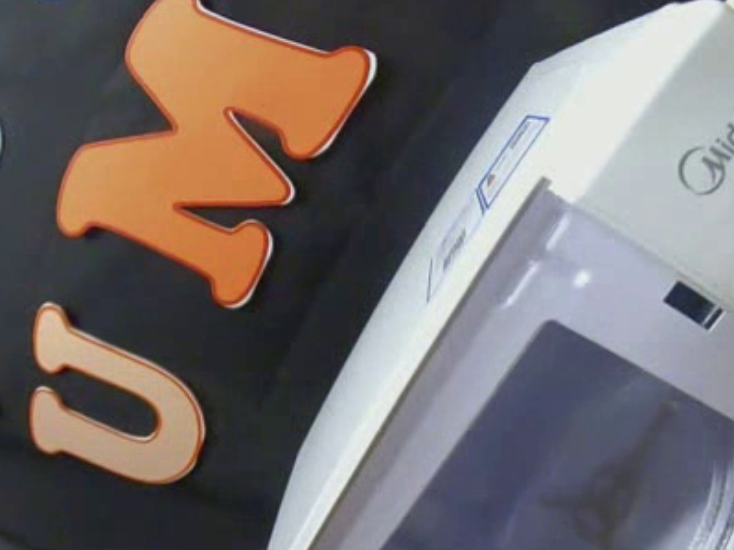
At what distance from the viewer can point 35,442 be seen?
860 mm

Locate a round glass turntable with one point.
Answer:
(652, 534)

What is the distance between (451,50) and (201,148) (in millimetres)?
293

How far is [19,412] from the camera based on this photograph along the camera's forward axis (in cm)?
84.4

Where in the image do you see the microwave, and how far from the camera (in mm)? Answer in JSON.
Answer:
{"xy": [688, 276], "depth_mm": 147}

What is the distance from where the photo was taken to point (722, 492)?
25.7 centimetres

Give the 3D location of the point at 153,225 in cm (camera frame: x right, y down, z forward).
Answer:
(-25.9, -7.9, 70.4)

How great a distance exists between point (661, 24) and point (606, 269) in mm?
89

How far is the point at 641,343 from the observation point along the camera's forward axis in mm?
187

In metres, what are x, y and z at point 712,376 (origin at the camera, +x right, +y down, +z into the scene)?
(0.124, 0.037, 0.189)

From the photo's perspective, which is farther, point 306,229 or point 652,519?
point 306,229

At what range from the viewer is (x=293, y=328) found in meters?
0.731

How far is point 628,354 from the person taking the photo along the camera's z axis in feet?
0.623

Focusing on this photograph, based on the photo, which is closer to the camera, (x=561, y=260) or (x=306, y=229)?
(x=561, y=260)

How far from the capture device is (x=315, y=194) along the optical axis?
668 mm

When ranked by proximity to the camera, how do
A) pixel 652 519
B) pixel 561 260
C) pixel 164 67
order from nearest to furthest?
pixel 561 260
pixel 652 519
pixel 164 67

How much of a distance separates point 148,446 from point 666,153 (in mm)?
864

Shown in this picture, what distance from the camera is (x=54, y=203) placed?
27.98 inches

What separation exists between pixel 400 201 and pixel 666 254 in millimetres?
522
